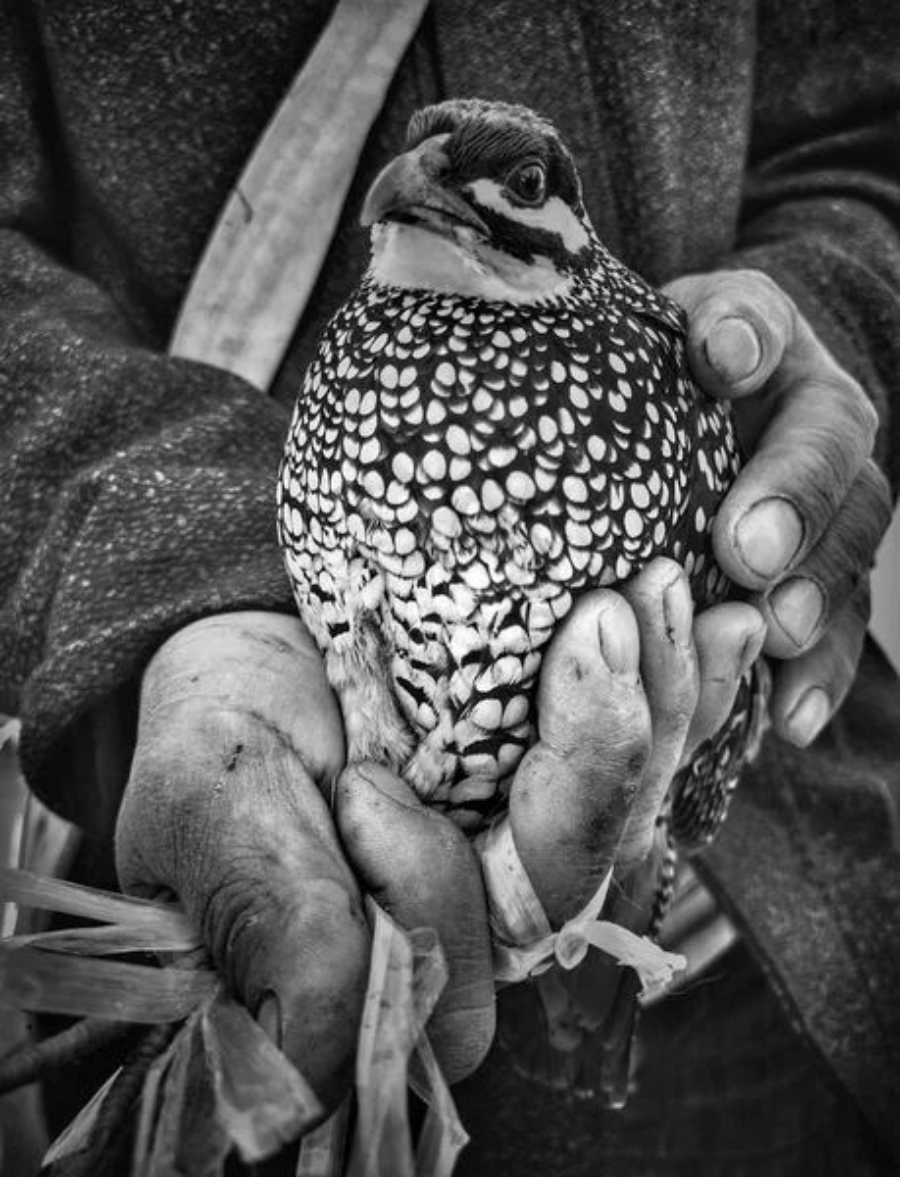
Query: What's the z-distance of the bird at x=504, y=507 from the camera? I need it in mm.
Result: Around 351 millimeters
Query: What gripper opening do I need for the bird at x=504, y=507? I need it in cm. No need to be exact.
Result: Around 9 centimeters
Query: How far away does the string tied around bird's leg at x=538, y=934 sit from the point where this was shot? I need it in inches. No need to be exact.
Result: Around 14 inches
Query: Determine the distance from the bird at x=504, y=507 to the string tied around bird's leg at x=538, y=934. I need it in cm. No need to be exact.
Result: Around 9 centimeters
